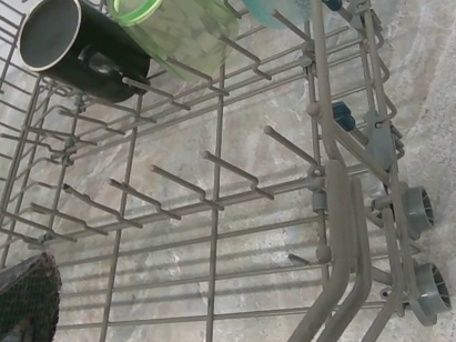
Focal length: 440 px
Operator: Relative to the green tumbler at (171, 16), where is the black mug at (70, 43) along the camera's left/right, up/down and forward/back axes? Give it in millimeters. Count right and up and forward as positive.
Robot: -94, -18, 24
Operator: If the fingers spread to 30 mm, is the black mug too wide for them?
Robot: yes
